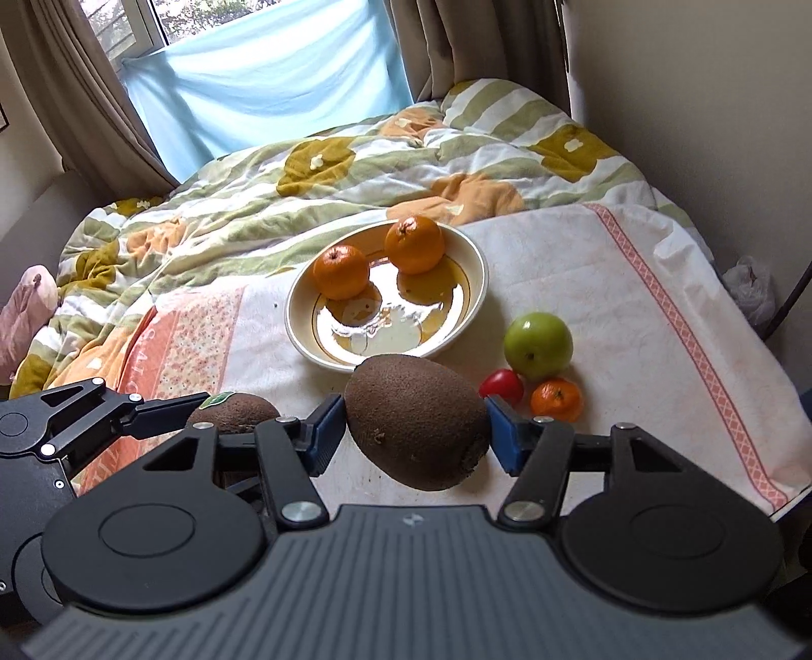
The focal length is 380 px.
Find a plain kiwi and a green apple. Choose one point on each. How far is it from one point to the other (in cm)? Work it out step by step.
Plain kiwi: at (415, 418), depth: about 11.5 cm
Green apple: at (537, 340), depth: about 26.6 cm
Difference across the image: about 9.2 cm
Depth difference = 26.6 - 11.5 = 15.1 cm
Straight-line distance = sqrt(difference across the image^2 + depth difference^2) = sqrt(9.2^2 + 15.1^2) = 17.7 cm
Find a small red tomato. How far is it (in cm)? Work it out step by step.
Location: (503, 384)
Edges: (485, 380), (524, 391)
Size in the image = sqrt((524 - 485)^2 + (391 - 380)^2) = 41 px
Physical size: about 3.1 cm
Distance from the camera = focal length * physical size / size in the image = 380 * 3.1 / 41 = 28.7 cm
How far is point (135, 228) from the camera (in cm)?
105.2
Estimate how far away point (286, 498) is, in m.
0.060
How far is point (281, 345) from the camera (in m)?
0.381
